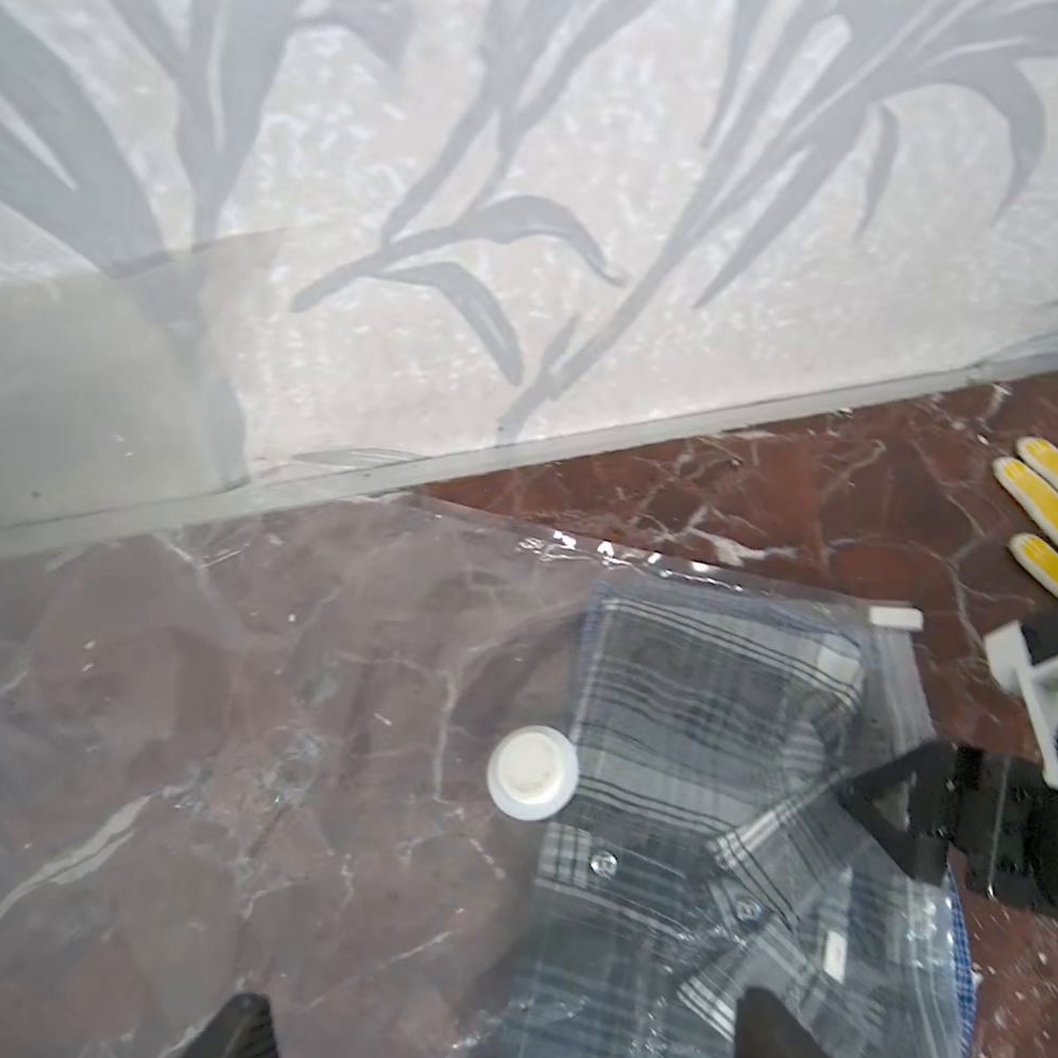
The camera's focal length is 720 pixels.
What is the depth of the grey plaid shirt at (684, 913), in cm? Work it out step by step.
Actual size ≈ 21.4 cm
Edges: (536, 882), (888, 957)
Size in the image = √((888 - 536)² + (957 - 882)²) = 360 px
Distance from the camera = focal length · actual size / size in the image = 720 · 21.4 / 360 = 42.8 cm
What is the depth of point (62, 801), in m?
0.405
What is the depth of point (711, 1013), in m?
0.401
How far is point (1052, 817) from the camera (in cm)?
33.3
